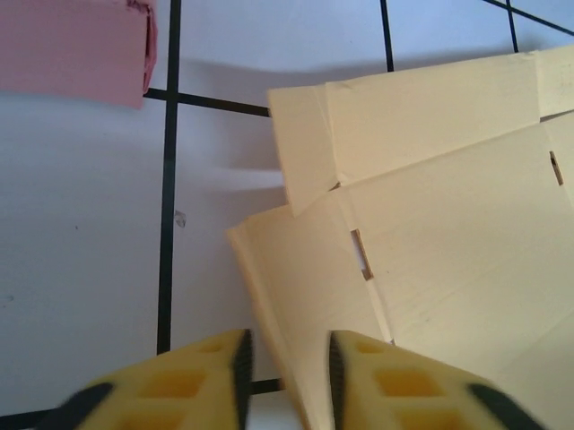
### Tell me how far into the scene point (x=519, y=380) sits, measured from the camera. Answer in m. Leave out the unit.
0.162

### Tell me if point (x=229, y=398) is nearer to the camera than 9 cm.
yes

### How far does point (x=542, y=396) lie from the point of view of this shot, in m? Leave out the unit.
0.167

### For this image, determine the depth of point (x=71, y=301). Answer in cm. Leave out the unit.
10.2

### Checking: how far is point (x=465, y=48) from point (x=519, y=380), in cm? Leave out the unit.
17.3

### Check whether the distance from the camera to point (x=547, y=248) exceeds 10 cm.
yes

